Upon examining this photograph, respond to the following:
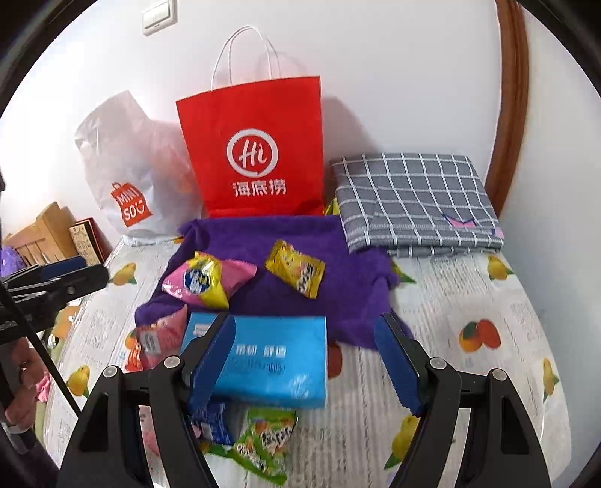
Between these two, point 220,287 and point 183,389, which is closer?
point 183,389

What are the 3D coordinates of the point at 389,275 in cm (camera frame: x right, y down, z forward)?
(11.2, 2.7, 29.4)

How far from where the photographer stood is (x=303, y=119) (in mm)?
300

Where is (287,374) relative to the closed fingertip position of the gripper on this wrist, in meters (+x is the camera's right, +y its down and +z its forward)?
(-0.017, 0.071, 0.061)

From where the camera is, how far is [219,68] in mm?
328

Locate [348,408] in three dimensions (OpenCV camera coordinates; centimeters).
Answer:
(4.8, 16.7, 21.0)

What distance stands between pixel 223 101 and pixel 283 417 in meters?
0.411

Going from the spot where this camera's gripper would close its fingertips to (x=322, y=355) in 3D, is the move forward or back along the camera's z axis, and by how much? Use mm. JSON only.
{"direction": "forward", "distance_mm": 74}

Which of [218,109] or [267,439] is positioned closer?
[267,439]

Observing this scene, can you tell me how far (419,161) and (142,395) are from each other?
0.540 m

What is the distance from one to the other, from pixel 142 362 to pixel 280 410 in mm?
172

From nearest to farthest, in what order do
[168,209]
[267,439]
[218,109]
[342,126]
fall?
[267,439], [218,109], [168,209], [342,126]

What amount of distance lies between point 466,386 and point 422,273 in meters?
0.311

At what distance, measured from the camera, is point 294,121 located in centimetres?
30.2

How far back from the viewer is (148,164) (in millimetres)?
312

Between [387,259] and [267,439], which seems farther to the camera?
[387,259]

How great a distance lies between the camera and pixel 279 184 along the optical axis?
0.377 meters

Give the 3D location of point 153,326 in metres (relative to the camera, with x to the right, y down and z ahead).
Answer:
(-0.194, 0.091, 0.240)

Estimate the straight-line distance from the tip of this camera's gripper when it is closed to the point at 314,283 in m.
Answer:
0.199

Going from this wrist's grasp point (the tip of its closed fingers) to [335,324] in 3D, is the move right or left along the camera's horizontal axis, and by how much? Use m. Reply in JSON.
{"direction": "right", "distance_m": 0.033}

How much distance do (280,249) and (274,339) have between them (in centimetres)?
13.1

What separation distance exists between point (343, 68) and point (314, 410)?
1.816 ft

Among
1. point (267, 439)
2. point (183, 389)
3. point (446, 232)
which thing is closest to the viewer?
point (183, 389)

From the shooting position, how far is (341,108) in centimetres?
39.7

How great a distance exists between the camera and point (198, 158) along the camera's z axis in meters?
0.340

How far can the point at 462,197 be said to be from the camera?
395 millimetres

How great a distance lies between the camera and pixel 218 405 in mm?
193
